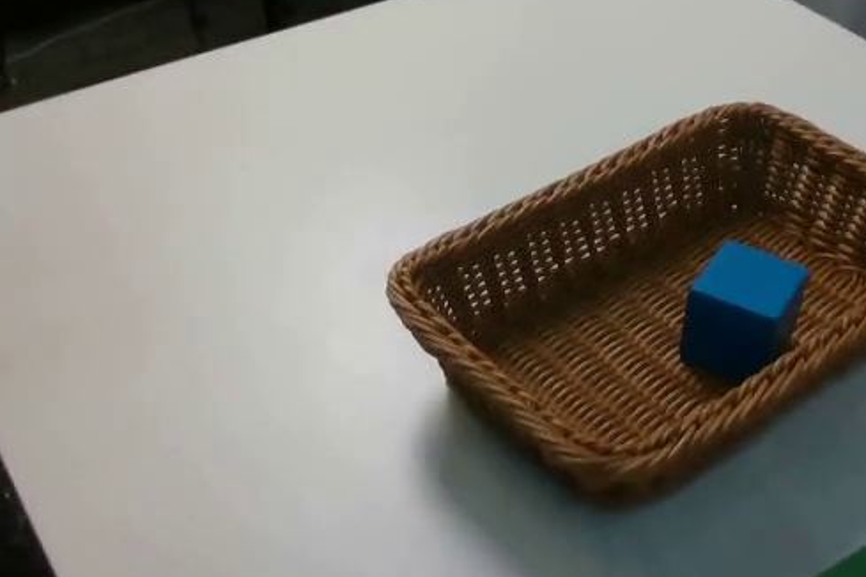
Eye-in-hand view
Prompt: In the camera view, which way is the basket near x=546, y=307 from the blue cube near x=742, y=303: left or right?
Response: left

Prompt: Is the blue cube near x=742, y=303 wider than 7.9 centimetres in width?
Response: no

